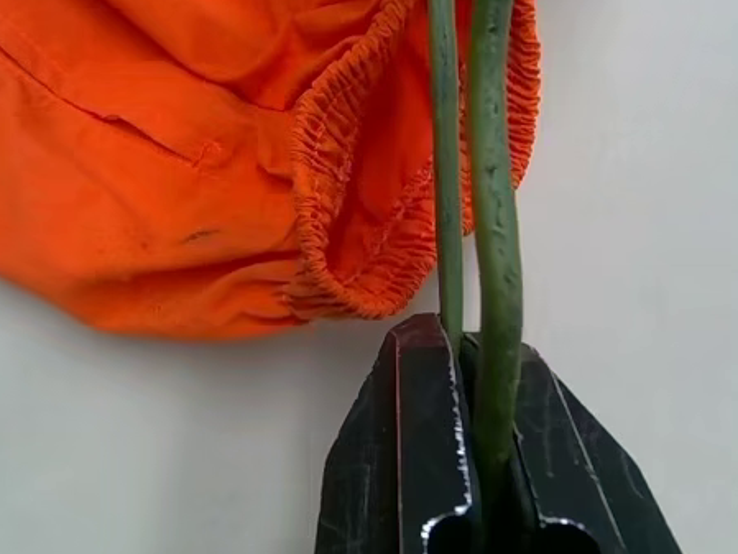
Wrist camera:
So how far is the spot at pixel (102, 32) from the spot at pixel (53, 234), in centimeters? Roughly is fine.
5 cm
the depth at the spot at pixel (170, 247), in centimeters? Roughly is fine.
13 cm
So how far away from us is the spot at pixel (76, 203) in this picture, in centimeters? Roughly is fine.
13 cm
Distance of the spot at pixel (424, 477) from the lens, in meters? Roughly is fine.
0.06 m
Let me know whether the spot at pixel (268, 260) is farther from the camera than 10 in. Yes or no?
No
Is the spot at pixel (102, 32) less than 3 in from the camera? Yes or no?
No
